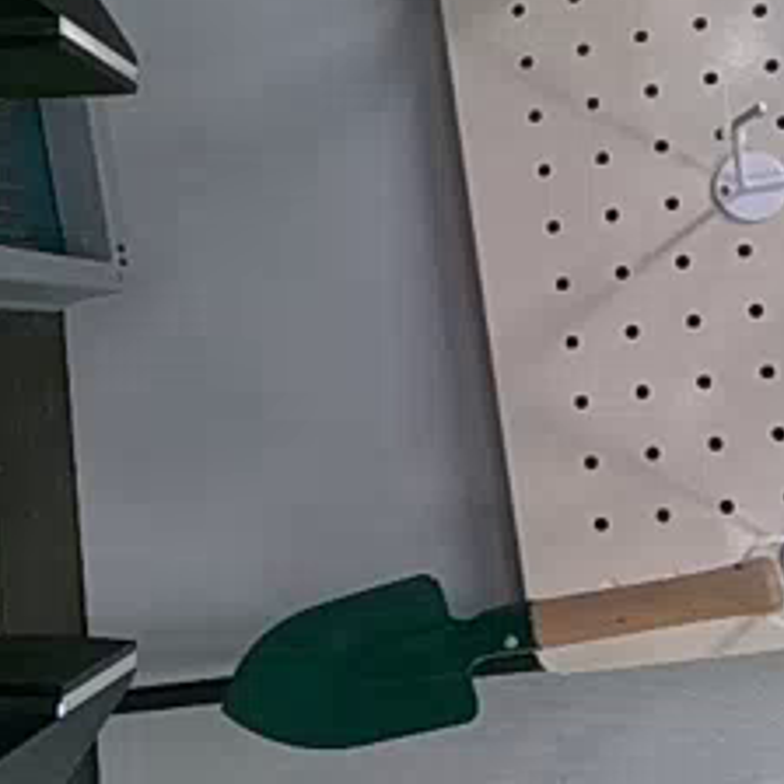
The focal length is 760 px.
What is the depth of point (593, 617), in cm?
27.0
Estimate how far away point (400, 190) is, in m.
0.418
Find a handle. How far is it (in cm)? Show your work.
Pixel: (740, 589)
Opposite edges: (533, 622), (782, 584)
Apparent size = √((782 - 533)² + (622 - 584)²) = 252 px
True size ≈ 8.8 cm
Distance = focal length × true size / apparent size = 760 × 8.8 / 252 = 26.5 cm
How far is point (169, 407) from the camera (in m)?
0.431
